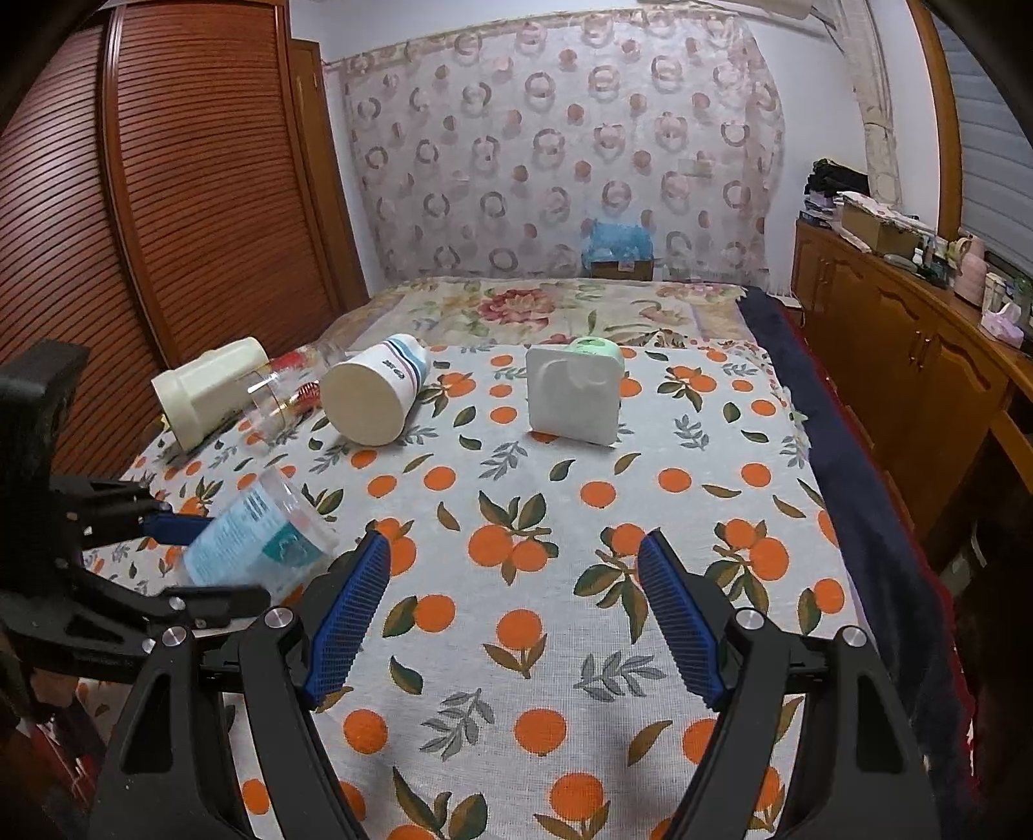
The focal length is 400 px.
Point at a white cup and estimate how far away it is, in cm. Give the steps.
Pixel: (367, 392)
Endpoints: (360, 352), (401, 432)
Size in the image = √((401 - 360)² + (432 - 352)²) = 90 px
Real size ≈ 6.5 cm
Distance = focal length · real size / size in the image = 400 · 6.5 / 90 = 28.9 cm
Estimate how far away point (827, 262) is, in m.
1.264
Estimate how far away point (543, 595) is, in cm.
18.4
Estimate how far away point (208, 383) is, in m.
0.318
